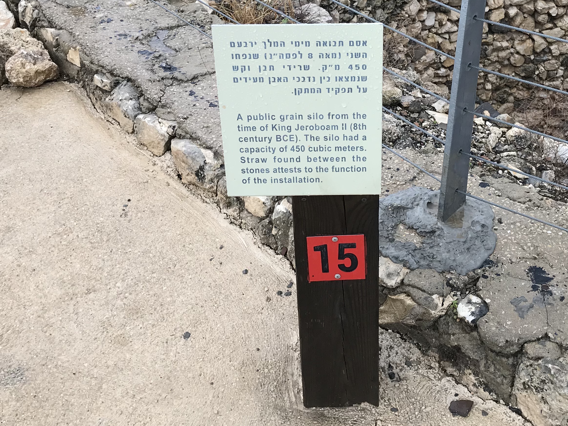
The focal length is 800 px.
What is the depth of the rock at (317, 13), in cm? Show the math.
Edges: (300, 17), (332, 17)
Physical span ≈ 10.8 cm
Span in the image = 332 − 300 = 32 px
Distance from the camera = focal length × physical span ÷ span in the image = 800 × 10.8 ÷ 32 = 270.0 cm
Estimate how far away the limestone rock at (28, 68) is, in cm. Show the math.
Edges: (4, 68), (58, 68)
Physical span ≈ 16.6 cm
Span in the image = 58 − 4 = 54 px
Distance from the camera = focal length × physical span ÷ span in the image = 800 × 16.6 ÷ 54 = 245.9 cm
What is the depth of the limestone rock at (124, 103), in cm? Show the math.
Edges: (104, 100), (133, 128)
Physical span ≈ 11.6 cm
Span in the image = √((133 − 104)² + (128 − 100)²) = 40 px
Distance from the camera = focal length × physical span ÷ span in the image = 800 × 11.6 ÷ 40 = 232.0 cm
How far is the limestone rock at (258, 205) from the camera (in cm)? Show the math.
Edges: (243, 202), (274, 202)
Physical span ≈ 7.6 cm
Span in the image = 274 − 243 = 31 px
Distance from the camera = focal length × physical span ÷ span in the image = 800 × 7.6 ÷ 31 = 196.1 cm
